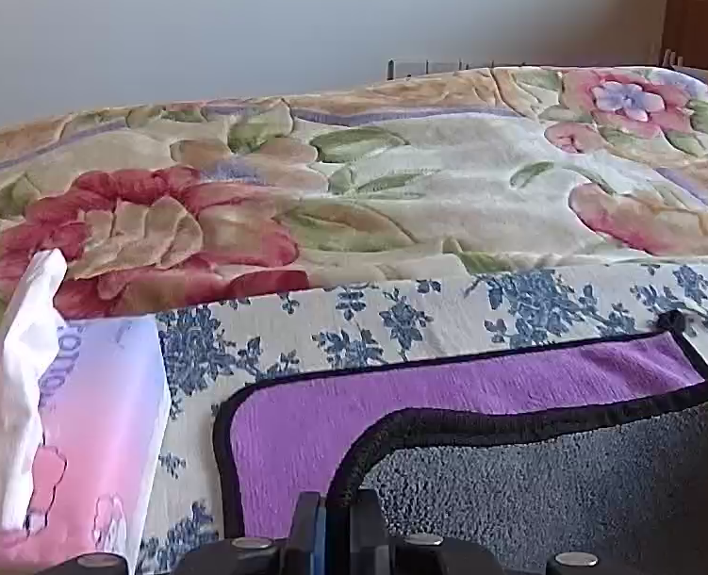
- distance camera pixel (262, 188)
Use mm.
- Depth: 626 mm.
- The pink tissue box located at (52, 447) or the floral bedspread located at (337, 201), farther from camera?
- That's the floral bedspread.
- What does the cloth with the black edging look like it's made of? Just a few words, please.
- Soft, fuzzy microfiber-like fabric
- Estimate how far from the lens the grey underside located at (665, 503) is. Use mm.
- Somewhere near 193 mm.
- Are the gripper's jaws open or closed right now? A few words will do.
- Closed, or nearly so
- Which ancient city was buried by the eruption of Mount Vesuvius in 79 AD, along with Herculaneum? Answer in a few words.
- Pompeii
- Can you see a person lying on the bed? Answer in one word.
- No
